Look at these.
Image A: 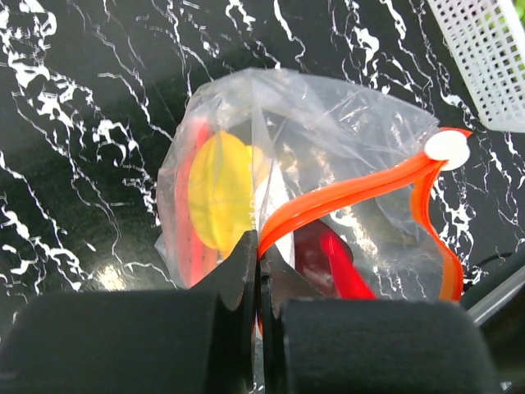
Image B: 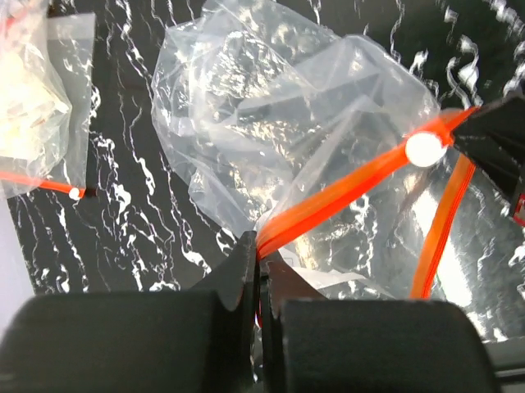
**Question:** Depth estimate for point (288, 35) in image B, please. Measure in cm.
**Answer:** roughly 36.1 centimetres

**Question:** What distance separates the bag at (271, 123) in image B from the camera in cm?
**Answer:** roughly 37.3 centimetres

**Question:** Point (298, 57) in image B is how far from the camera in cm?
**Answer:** roughly 36.0 centimetres

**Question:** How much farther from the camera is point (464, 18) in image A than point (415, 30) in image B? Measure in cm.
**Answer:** 4.9 centimetres

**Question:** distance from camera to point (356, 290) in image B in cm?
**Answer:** roughly 35.3 centimetres

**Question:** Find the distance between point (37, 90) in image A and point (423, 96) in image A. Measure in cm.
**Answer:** roughly 43.4 centimetres

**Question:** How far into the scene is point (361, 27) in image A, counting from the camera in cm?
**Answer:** roughly 38.4 centimetres

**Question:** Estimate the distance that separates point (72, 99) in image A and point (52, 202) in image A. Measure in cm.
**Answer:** roughly 10.1 centimetres

